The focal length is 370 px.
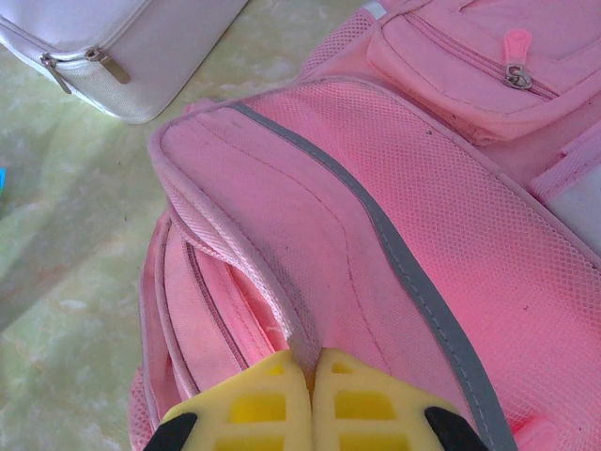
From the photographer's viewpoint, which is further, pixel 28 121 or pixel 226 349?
pixel 28 121

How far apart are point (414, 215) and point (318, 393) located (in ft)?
0.421

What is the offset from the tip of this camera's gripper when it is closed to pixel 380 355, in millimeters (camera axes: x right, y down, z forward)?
(22, 4, 21)

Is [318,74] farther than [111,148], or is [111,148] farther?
[111,148]

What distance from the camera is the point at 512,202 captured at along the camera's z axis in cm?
17.0

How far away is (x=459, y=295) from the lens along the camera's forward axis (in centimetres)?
16.6

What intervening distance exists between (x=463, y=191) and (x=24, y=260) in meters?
0.396

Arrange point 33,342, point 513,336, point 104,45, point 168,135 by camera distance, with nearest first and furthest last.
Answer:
point 168,135 → point 513,336 → point 104,45 → point 33,342

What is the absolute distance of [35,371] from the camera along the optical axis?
317mm

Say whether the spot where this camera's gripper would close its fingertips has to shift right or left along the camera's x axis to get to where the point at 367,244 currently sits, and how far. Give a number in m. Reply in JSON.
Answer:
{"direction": "right", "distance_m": 0.021}

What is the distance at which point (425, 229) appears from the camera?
178 mm

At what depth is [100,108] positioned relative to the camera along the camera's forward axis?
361 millimetres

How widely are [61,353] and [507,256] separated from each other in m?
0.354

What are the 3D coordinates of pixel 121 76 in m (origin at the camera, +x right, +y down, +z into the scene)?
(-0.155, -0.128, 0.309)

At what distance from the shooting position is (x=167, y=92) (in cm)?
35.6

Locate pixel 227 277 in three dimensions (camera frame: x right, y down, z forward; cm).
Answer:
(-4.0, 2.7, 19.3)

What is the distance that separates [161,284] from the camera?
0.668ft

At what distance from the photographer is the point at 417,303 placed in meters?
0.125

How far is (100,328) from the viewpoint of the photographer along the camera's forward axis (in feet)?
1.035

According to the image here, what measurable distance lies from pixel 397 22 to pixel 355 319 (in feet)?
0.627

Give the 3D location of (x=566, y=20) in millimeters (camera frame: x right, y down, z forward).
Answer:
(161, -126, 221)

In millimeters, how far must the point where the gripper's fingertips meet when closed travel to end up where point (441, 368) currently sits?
53

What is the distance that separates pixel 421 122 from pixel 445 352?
0.128 meters

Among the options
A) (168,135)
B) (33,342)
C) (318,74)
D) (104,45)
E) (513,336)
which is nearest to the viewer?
(168,135)

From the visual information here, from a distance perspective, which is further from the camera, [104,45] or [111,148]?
[111,148]

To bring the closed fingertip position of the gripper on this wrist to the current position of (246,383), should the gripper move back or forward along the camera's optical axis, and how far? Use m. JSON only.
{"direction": "back", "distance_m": 0.019}

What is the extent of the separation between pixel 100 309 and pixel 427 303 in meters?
0.301
